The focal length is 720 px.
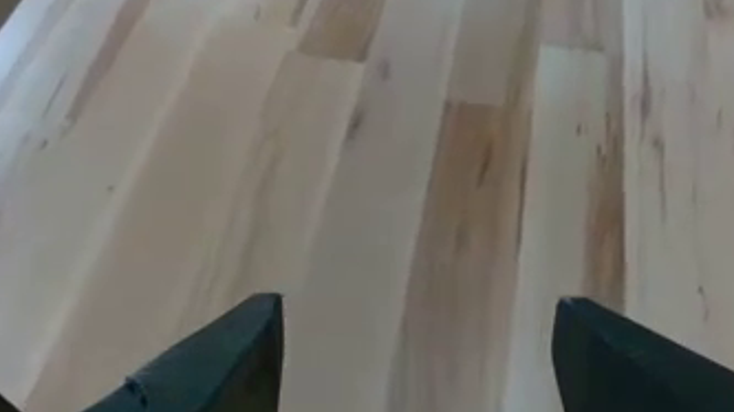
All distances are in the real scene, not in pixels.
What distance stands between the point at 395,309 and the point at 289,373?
50 mm

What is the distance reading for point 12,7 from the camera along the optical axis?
0.20 m

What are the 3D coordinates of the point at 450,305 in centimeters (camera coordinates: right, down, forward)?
(3.5, 4.1, 29.6)

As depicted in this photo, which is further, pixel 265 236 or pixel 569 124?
pixel 569 124

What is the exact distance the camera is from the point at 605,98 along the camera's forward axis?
36.3cm

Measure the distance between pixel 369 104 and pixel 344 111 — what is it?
1.3 centimetres

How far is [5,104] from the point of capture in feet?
1.22

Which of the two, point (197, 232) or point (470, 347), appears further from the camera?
point (197, 232)

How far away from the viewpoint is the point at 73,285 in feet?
1.00

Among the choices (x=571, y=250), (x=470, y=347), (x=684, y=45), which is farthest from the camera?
(x=684, y=45)

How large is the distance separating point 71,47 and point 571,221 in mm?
284

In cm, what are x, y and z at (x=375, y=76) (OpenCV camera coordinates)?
(0.5, -6.8, 37.6)

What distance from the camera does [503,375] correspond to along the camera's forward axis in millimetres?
278

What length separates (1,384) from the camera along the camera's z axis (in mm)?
280

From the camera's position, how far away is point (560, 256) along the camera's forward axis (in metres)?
0.31

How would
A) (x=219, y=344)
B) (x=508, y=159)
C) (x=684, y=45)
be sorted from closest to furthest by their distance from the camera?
(x=219, y=344), (x=508, y=159), (x=684, y=45)

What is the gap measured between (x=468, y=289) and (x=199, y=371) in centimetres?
23.2

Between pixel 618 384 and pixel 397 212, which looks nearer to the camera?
pixel 618 384

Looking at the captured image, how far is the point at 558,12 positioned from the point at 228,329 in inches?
14.18

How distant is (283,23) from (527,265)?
0.651 ft

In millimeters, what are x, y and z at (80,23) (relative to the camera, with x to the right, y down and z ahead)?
(-165, -105, 409)

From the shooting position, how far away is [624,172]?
1.098ft

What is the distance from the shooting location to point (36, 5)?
0.42 metres
